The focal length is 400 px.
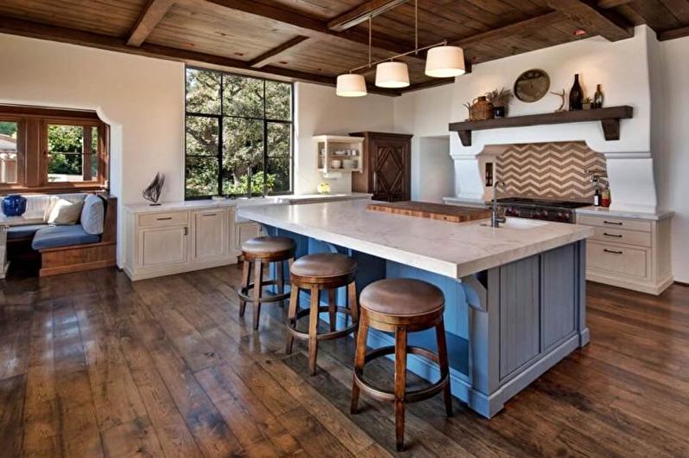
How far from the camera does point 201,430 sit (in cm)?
196

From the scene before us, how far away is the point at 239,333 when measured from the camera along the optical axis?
311cm

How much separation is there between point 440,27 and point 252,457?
14.0ft

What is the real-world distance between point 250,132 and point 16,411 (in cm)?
460

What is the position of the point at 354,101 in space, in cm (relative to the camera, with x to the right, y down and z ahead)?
(18, -221, 700)

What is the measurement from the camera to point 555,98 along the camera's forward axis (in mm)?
4715

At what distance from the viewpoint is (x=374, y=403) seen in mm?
2191

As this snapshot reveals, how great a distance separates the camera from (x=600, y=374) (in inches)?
98.0

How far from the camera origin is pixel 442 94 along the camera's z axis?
22.4 feet

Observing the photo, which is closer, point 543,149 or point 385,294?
point 385,294

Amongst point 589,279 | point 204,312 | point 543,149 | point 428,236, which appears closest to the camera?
point 428,236

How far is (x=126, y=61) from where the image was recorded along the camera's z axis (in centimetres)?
484

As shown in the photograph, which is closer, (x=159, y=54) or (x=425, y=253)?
(x=425, y=253)

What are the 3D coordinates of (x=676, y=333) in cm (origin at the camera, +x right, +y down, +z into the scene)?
(255, 81, 310)

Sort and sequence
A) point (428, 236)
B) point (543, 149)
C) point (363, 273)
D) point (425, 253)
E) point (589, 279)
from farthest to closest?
point (543, 149)
point (589, 279)
point (363, 273)
point (428, 236)
point (425, 253)

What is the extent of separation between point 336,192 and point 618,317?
4.41 m

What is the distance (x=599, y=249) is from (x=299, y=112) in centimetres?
449

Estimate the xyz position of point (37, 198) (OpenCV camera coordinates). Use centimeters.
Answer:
(-450, -45, 592)

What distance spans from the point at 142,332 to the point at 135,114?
304 cm

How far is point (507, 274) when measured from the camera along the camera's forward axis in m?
2.17

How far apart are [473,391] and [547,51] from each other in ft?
14.3

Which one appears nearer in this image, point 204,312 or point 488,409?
point 488,409

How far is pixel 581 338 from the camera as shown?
2842 millimetres
